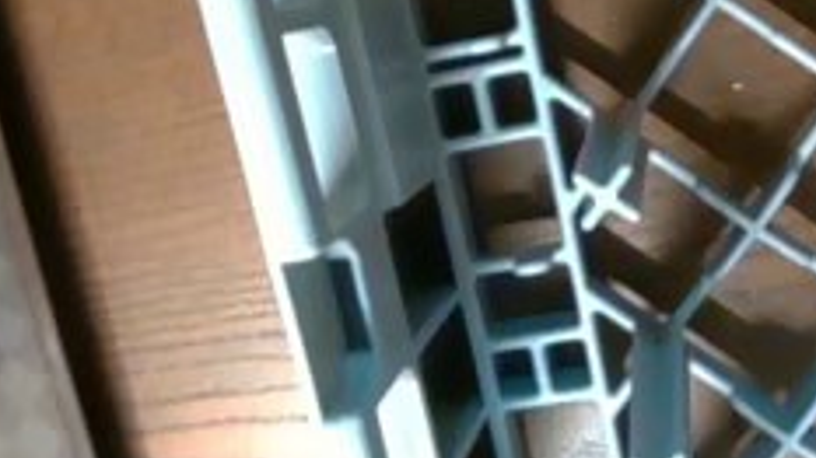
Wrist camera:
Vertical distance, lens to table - 28.3 cm.
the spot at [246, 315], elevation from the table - 0.0 cm.
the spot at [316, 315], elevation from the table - 9.5 cm.
